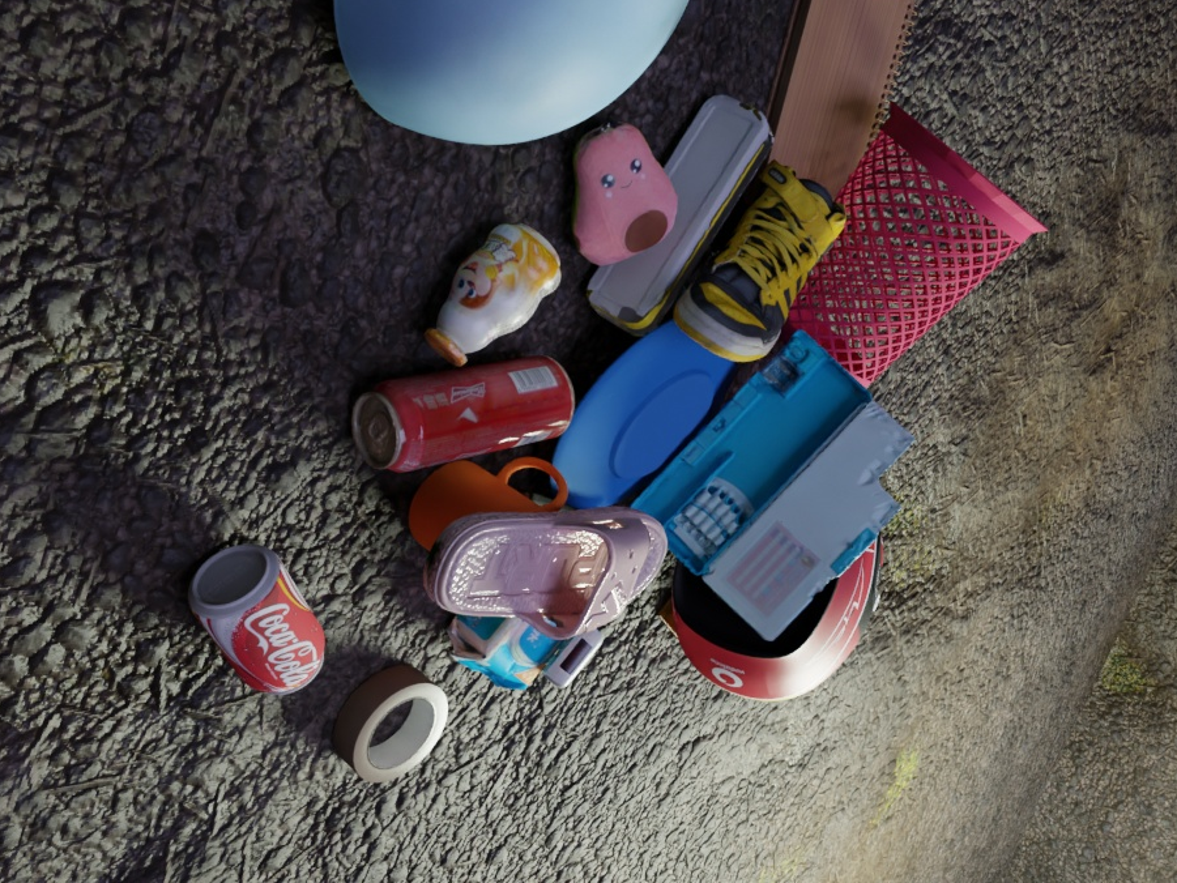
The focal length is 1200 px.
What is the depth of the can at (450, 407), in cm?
89.2
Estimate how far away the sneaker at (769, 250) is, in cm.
99.2
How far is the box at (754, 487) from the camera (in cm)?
107.6
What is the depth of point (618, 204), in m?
0.896
